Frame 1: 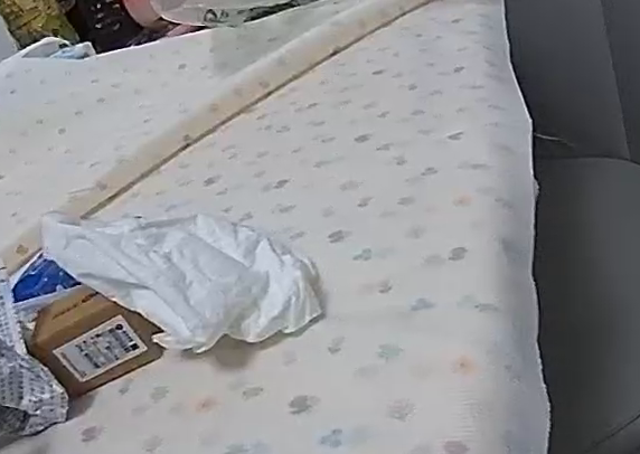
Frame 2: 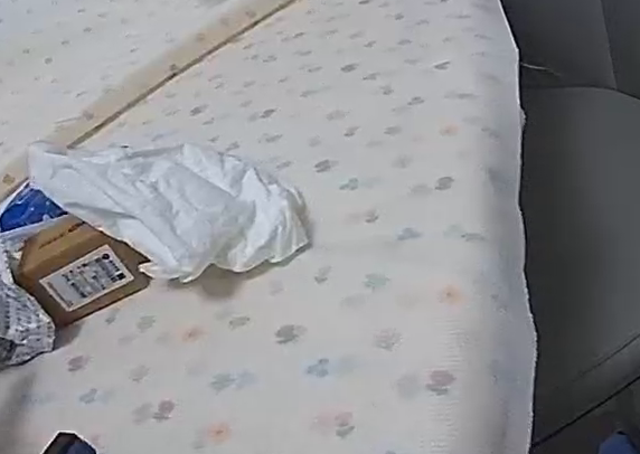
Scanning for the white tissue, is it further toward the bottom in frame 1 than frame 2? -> yes
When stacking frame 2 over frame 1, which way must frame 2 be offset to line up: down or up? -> down
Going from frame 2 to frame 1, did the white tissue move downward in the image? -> yes
